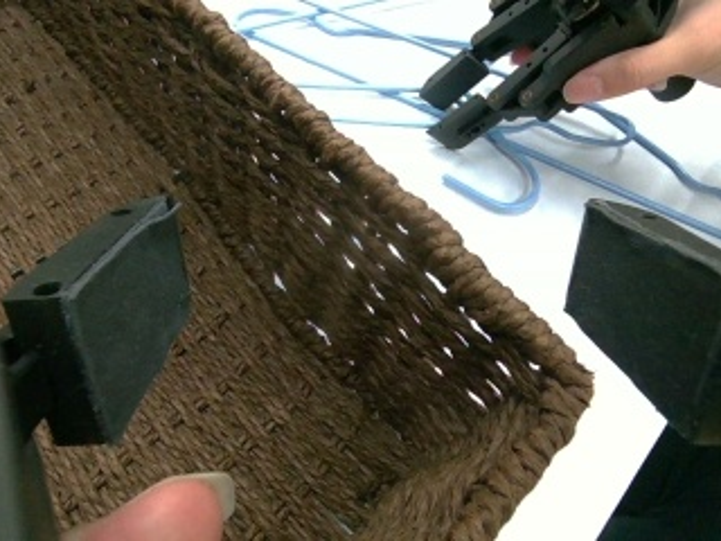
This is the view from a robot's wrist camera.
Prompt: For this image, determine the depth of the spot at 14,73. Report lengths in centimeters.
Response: 26.6 centimeters.

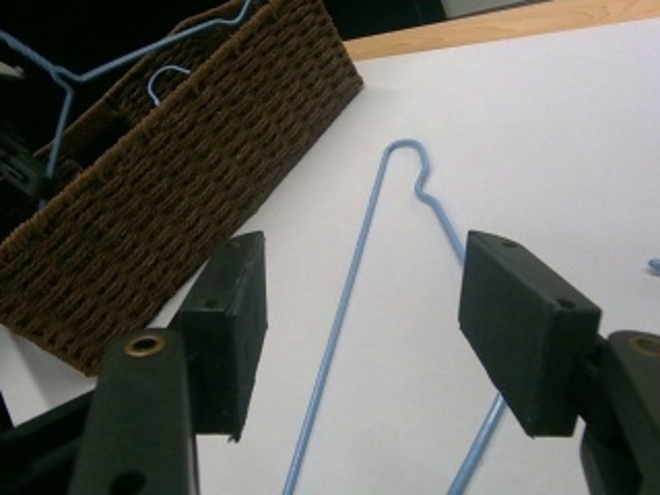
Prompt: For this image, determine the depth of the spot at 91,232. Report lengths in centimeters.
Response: 32.2 centimeters.

